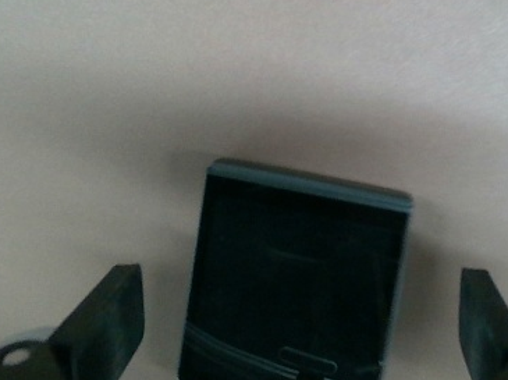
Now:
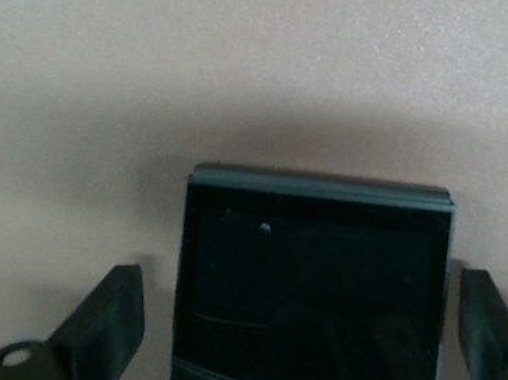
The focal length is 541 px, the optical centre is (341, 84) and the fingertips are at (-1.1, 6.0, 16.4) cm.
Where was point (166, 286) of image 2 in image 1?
[185, 258]
